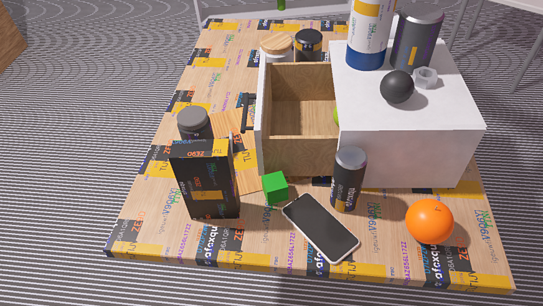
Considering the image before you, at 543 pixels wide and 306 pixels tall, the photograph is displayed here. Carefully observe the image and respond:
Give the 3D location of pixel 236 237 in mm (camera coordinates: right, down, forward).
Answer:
(-62, 153, 676)

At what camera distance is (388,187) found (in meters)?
0.731

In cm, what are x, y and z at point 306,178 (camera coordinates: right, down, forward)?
(7.0, 5.2, 75.7)

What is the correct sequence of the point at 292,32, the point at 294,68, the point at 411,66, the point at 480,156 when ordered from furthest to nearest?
1. the point at 480,156
2. the point at 292,32
3. the point at 294,68
4. the point at 411,66

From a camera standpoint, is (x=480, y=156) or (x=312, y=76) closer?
(x=312, y=76)

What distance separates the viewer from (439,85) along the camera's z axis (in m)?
0.688

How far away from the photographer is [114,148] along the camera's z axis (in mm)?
1855

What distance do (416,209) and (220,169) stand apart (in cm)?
33.1

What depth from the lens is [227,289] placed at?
53.42 inches

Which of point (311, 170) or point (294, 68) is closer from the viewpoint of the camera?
point (311, 170)

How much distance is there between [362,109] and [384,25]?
0.154 m

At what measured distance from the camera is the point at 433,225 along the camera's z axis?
1.985ft

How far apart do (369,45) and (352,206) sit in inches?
11.60

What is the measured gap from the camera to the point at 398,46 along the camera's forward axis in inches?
27.13

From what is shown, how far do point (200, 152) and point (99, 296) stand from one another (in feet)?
3.509

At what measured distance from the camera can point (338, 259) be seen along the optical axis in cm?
63.1

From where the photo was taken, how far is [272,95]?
88.2 centimetres

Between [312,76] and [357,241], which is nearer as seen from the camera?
[357,241]

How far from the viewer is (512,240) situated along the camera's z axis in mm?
1437

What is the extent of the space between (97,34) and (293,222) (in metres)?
2.469

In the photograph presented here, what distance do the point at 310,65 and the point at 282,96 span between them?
105mm

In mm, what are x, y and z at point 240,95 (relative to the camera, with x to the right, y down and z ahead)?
(-79, -146, 945)

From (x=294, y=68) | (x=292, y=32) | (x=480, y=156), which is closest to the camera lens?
(x=294, y=68)
